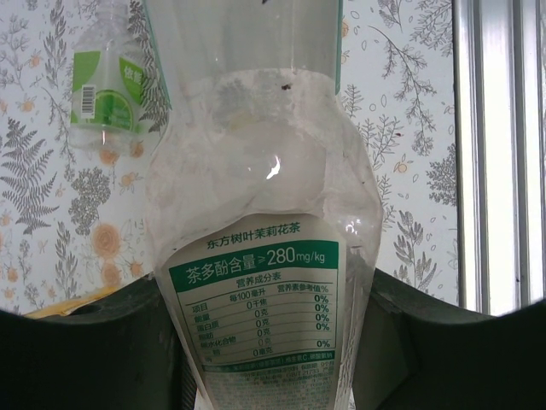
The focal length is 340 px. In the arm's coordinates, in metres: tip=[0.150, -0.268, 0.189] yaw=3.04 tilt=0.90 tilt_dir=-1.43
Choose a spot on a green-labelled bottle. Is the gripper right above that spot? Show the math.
Green-labelled bottle: at (105, 85)
Going straight down, the gripper lands at: (331, 224)
Gap right in the picture ≈ -0.215 m
Gap up in the picture ≈ 0.139 m
Picture right, in the arm's axes = (cos(yaw), sin(yaw)) = (cos(3.04), sin(3.04)) = (-0.995, 0.101)
Picture up, in the arm's axes = (-sin(yaw), cos(yaw)) = (-0.101, -0.995)
Move = gap right · picture right + gap up · picture up = -0.215 · (-0.995, 0.101) + 0.139 · (-0.101, -0.995) = (0.200, -0.160) m
New position = tip + move = (0.150, -0.268) + (0.200, -0.160) = (0.350, -0.428) m
Length of the move = √(0.200² + (-0.160)²) = 0.256 m
Lined up (within 0.02 m)? 0.256 ≥ 0.02, so no
